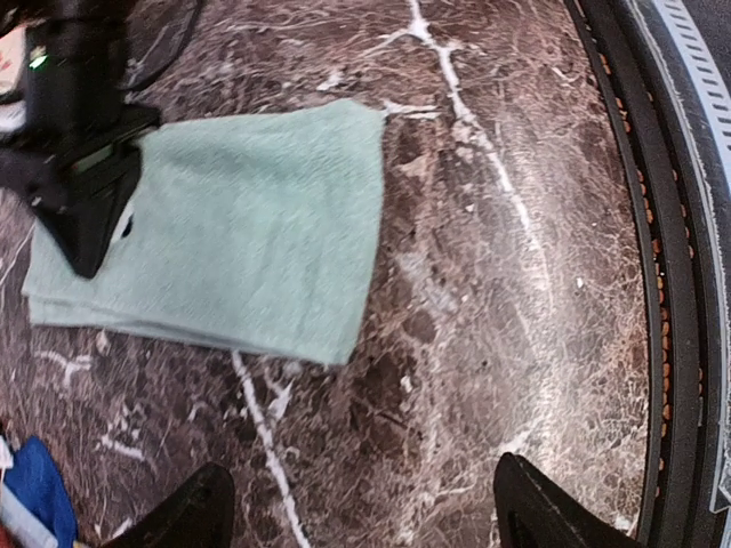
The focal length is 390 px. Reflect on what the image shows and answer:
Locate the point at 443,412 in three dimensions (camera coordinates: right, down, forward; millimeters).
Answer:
(44, 68, 184)

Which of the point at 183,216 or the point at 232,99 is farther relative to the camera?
the point at 232,99

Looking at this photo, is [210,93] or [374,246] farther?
[210,93]

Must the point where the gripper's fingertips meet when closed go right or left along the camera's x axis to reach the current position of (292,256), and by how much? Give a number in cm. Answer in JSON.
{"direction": "left", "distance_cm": 3.3}

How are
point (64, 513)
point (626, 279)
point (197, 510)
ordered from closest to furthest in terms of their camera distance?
point (197, 510)
point (626, 279)
point (64, 513)

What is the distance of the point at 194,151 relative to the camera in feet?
0.65

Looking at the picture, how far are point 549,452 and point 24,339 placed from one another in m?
0.37

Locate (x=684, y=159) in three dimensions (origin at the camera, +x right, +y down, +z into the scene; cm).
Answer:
(20.8, -7.3, 18.0)

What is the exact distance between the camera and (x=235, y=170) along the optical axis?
19.7cm

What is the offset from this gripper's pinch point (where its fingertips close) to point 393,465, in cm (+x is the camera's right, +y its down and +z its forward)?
(1.7, 4.3, 9.1)

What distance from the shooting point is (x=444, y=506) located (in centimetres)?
17.6

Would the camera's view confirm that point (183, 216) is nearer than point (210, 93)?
Yes

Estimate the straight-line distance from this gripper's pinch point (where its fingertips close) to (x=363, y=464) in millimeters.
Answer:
102

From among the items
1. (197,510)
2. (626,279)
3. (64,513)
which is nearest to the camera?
(197,510)

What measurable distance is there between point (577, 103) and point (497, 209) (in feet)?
0.30

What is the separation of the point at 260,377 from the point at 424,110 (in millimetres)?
174

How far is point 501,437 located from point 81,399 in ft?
0.87

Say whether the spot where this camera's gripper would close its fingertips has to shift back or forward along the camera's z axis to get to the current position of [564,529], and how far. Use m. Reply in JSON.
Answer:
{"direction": "back", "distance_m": 0.037}

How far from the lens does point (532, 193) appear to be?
0.634ft

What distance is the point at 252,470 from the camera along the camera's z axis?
192 millimetres

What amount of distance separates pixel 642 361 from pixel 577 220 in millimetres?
86

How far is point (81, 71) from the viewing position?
12.9 cm

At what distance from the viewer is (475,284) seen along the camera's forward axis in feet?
0.63

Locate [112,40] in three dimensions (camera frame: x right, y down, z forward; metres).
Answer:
(-0.114, -0.110, 0.136)

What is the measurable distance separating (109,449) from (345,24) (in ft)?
1.07

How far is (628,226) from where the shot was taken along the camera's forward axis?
182mm

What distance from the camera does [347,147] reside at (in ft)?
0.61
